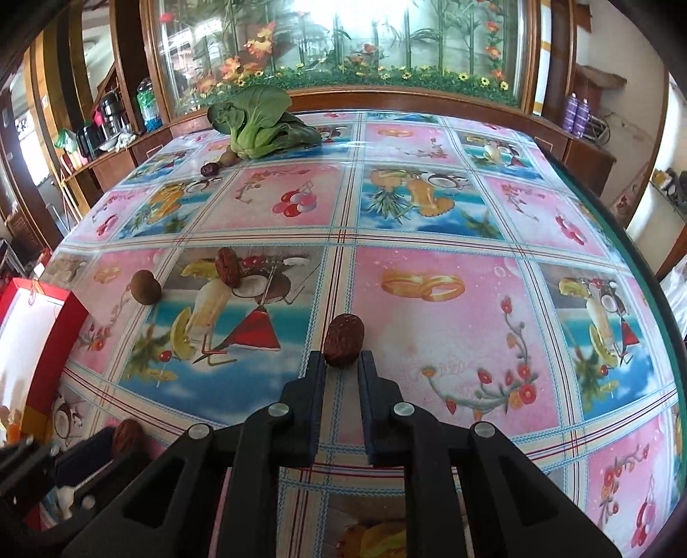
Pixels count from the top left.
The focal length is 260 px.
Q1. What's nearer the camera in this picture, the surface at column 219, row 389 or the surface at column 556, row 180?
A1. the surface at column 219, row 389

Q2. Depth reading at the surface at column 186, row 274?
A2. 17.1 cm

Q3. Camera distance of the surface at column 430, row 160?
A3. 27.3 cm

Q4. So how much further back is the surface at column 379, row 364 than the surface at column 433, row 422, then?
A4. 5.6 cm

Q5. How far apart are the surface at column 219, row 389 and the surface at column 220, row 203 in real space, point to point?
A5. 18.7 cm

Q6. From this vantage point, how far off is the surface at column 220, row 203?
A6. 23.3 cm

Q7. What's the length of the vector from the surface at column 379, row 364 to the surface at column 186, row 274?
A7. 14.8 cm

